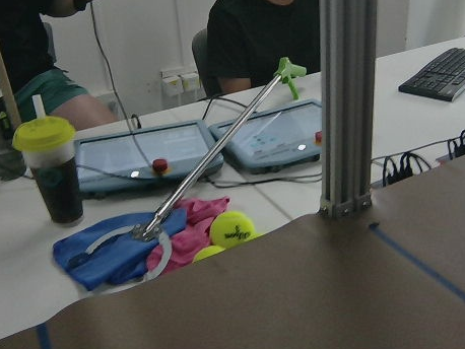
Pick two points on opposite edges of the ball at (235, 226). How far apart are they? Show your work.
Physical span ≈ 6.6 cm
Endpoints: (209, 235), (251, 221)
Apparent span = √((251 - 209)² + (235 - 221)²) = 44 px
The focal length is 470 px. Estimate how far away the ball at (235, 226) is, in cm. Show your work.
Distance = focal length × physical span / apparent span = 470 × 6.6 / 44 = 70.5 cm
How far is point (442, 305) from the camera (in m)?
0.489
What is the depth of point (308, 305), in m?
0.497
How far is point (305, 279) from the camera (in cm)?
53.2
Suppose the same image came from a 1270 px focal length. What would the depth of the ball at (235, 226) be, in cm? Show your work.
Distance = focal length × physical span / apparent span = 1270 × 6.6 / 44 = 190.5 cm
